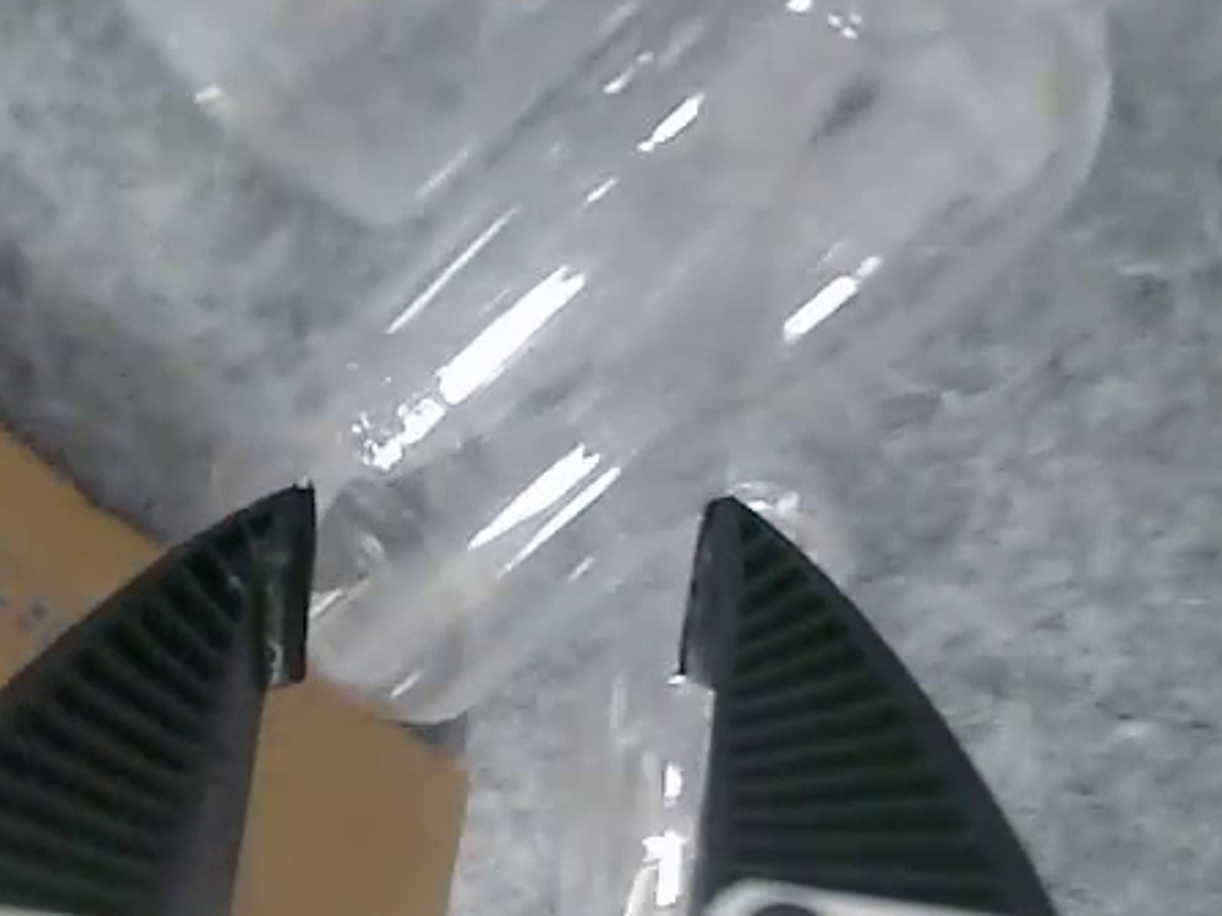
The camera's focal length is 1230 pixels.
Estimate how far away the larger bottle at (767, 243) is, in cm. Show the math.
True size ≈ 4.8 cm
Edges: (606, 46), (863, 359)
Apparent size = sqrt((863 - 606)^2 + (359 - 46)^2) = 405 px
Depth = focal length * true size / apparent size = 1230 * 4.8 / 405 = 14.6 cm
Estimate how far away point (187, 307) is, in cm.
16.1
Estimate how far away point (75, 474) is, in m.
0.171
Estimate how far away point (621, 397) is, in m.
0.154
